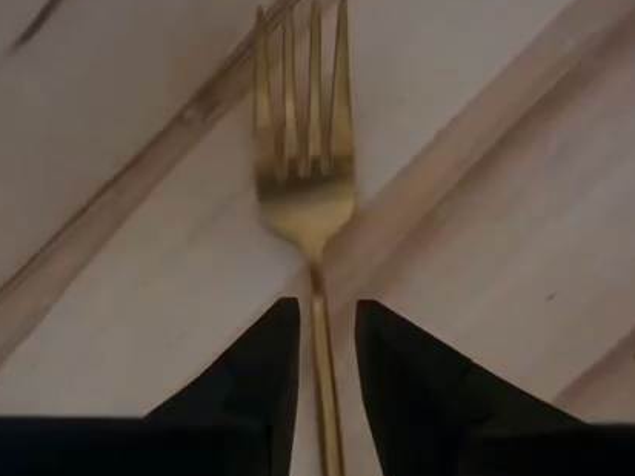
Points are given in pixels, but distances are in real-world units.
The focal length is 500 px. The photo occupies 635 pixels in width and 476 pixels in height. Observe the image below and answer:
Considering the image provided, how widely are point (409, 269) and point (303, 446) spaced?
6.6 centimetres

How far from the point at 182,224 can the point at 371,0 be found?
2.96 inches

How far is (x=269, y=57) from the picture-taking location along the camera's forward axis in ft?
0.409

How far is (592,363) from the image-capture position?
0.543 ft

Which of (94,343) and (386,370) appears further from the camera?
(94,343)

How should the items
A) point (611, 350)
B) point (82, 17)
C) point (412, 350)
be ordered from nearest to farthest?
point (412, 350)
point (82, 17)
point (611, 350)

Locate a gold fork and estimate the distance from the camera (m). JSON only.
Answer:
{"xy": [305, 189], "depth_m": 0.131}

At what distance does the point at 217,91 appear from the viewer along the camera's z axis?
0.125 meters

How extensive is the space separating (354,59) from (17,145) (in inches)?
3.47

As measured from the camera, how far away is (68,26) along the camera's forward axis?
11.6 cm

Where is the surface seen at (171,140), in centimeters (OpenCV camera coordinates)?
(-3.8, -2.5, 12.6)

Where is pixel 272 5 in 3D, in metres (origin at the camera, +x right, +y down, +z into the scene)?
(-0.011, -0.057, 0.122)

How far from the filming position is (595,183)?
148 millimetres

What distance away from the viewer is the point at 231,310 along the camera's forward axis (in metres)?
0.141

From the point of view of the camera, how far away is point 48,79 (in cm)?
11.8

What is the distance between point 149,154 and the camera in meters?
0.126

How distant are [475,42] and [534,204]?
0.049 metres
